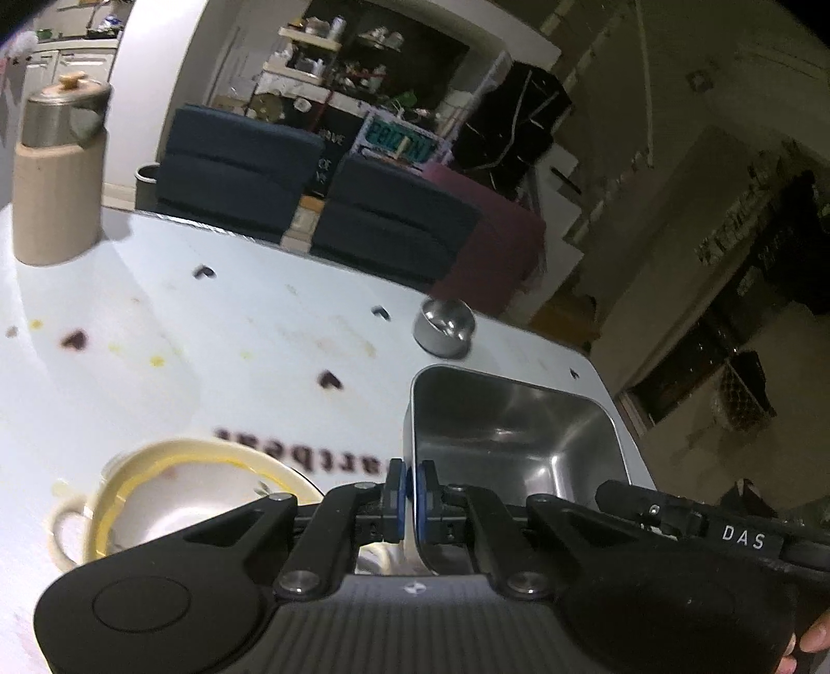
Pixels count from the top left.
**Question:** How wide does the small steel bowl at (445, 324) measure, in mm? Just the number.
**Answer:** 86

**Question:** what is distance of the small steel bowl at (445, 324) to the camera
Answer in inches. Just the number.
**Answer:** 22.3

